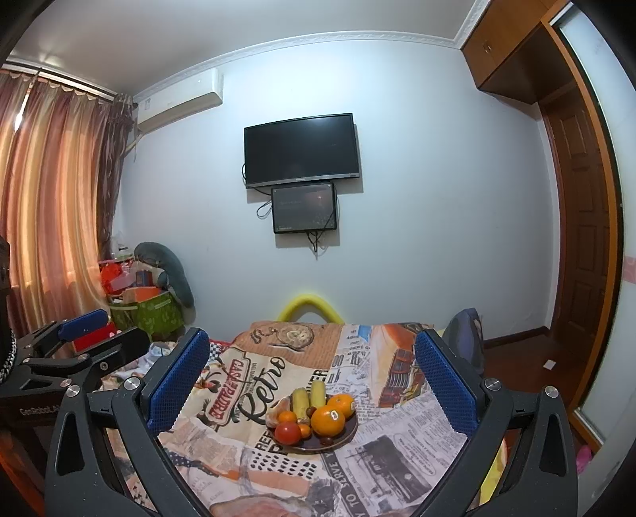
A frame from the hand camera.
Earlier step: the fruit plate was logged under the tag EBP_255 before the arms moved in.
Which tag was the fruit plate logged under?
EBP_255
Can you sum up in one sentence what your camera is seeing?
A plate of fruit sits on a newspaper-print cloth in front of two gripper arms with blue pads, in a room with a wall-mounted screen, an air conditioner and curtains.
In this picture, how far from the camera is pixel (443, 225), in mm?
1441
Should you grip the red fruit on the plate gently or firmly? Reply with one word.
Gently
